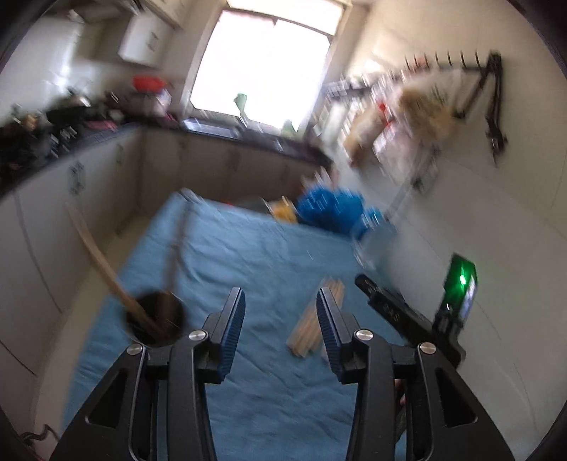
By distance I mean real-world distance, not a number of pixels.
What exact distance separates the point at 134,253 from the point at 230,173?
1.234 meters

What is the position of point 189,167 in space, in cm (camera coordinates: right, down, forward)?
(-67.3, -50.8, 143.5)

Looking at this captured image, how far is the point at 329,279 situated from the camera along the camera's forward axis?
0.541m

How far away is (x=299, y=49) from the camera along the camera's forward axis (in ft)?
4.897

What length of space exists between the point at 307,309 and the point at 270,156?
4.170ft

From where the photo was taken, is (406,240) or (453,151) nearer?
(453,151)

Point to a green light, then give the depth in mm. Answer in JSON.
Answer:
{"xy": [461, 284], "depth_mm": 150}

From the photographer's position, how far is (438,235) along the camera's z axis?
1.939ft

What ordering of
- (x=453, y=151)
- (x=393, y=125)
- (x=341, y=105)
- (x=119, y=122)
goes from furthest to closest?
(x=341, y=105) > (x=119, y=122) > (x=393, y=125) > (x=453, y=151)

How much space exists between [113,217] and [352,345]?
1.582m

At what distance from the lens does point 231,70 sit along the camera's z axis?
1566mm

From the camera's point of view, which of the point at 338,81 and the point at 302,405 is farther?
the point at 338,81

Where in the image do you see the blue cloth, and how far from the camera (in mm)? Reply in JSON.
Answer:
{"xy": [248, 255], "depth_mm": 509}

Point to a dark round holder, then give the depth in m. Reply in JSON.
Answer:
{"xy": [156, 319], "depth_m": 0.222}

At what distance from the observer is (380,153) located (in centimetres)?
77.2

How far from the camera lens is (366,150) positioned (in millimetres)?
1042

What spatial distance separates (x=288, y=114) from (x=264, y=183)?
2.795 feet

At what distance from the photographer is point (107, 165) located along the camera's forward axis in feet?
2.945

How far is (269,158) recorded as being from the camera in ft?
4.844

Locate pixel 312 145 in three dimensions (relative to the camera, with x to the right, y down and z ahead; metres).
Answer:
(0.282, -0.848, 1.890)
